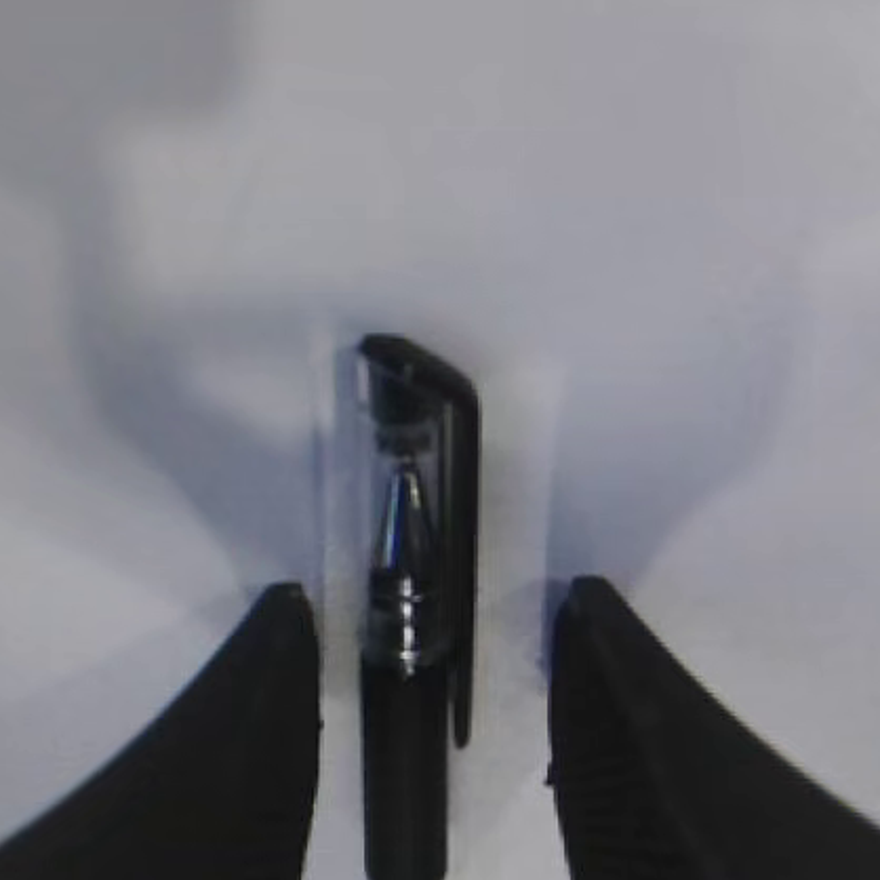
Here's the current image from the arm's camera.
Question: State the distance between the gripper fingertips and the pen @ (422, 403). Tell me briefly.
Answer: From the fingertips, the distance to the pen @ (422, 403) comes to 0.027 m.

